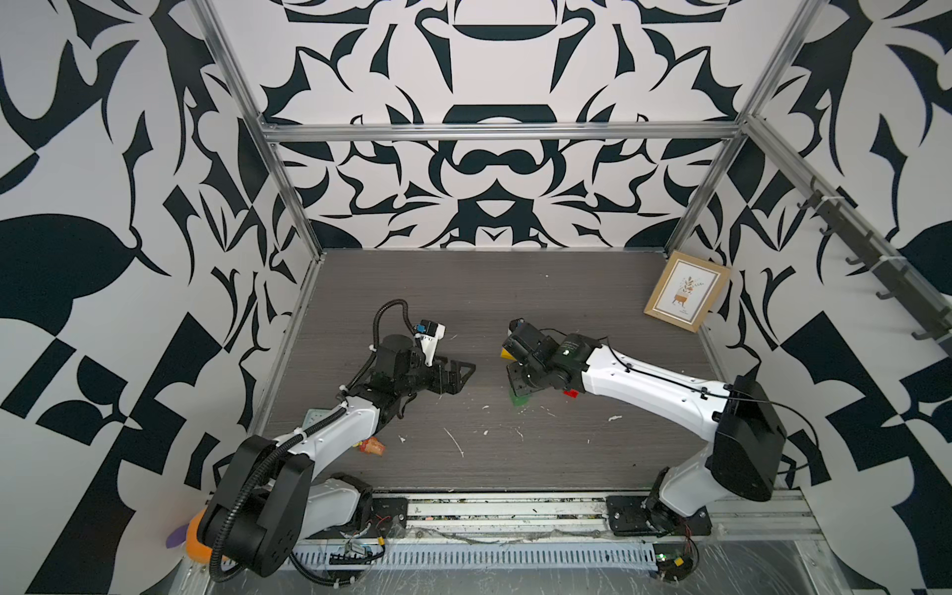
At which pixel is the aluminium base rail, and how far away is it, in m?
(431, 516), 0.768 m
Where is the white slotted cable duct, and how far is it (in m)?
(630, 554), 0.722 m
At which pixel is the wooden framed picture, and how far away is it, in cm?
(687, 291), 101.4 cm
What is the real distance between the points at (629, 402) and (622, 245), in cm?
84.7
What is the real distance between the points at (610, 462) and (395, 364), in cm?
53.1
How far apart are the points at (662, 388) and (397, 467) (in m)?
0.590
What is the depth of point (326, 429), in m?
0.521
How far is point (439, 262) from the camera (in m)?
1.265
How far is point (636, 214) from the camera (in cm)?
118.0
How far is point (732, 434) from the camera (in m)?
0.420
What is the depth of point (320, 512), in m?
0.541
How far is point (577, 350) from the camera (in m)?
0.584
